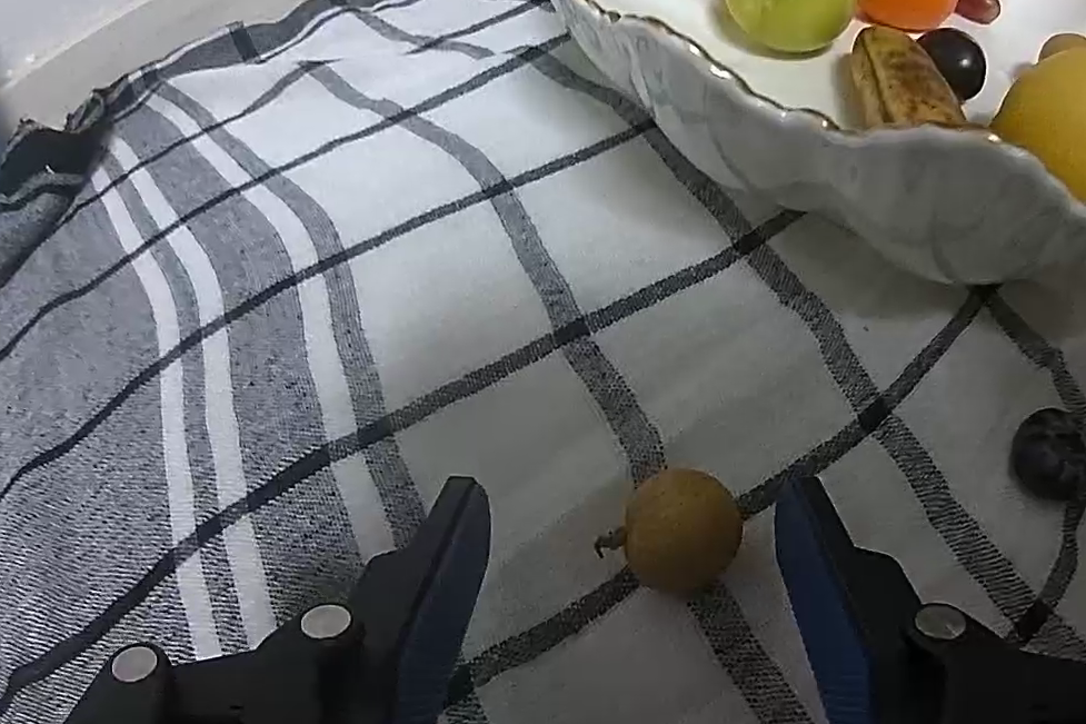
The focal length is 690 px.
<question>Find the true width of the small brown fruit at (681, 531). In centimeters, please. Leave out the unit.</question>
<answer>2.2</answer>
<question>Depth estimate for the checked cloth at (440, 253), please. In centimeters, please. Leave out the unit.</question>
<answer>18.6</answer>
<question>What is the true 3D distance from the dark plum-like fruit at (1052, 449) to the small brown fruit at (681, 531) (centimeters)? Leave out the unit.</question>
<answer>8.2</answer>
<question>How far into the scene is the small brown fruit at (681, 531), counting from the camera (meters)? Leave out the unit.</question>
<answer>0.115</answer>
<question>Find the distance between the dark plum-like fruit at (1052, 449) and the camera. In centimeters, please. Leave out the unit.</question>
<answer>12.5</answer>
